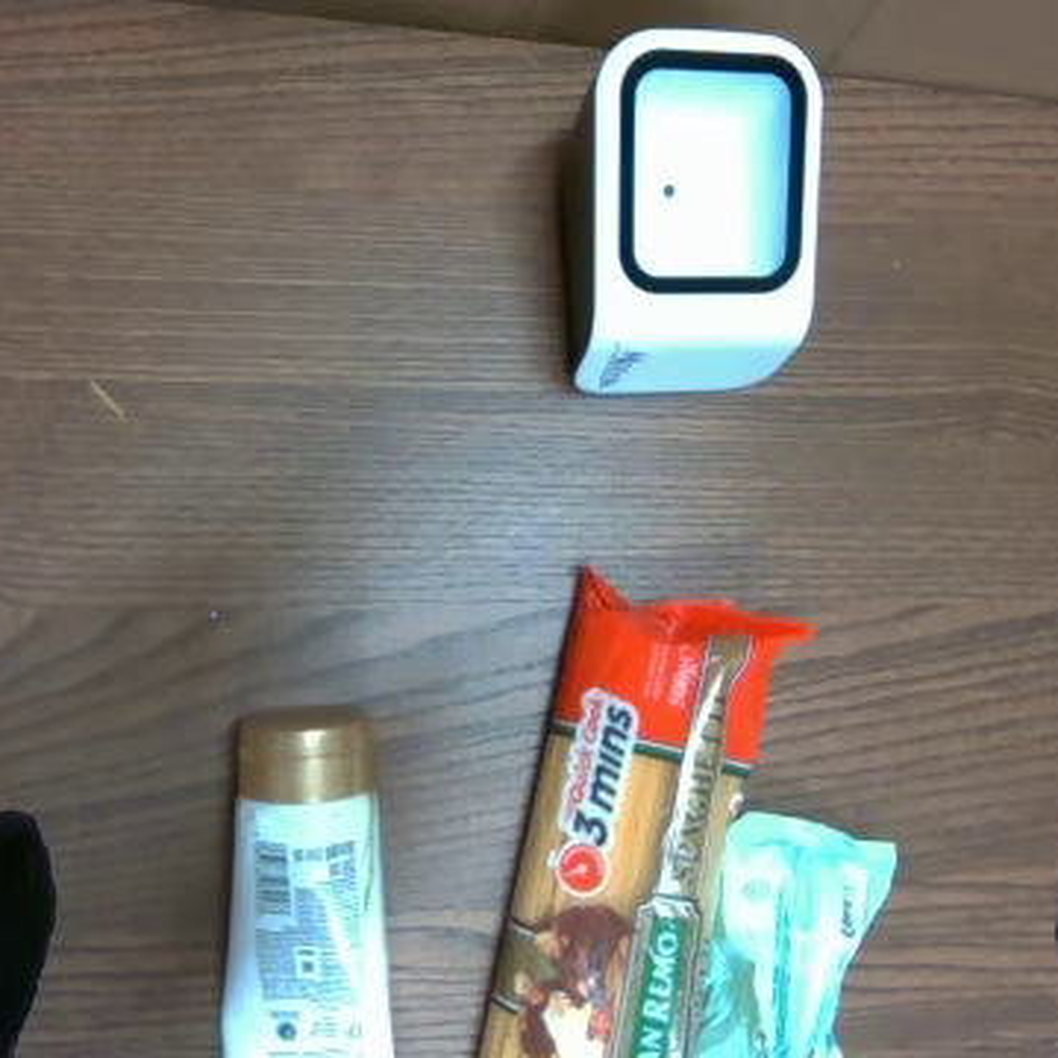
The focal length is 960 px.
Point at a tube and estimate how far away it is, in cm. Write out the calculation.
Position in the image: (307, 950)
Edges: (233, 883), (380, 883)
Span in the image = 380 - 233 = 147 px
Real span: about 5.1 cm
Distance = focal length * real span / span in the image = 960 * 5.1 / 147 = 33.3 cm
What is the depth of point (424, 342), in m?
0.404
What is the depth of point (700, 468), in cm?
42.1
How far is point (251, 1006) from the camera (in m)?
0.336
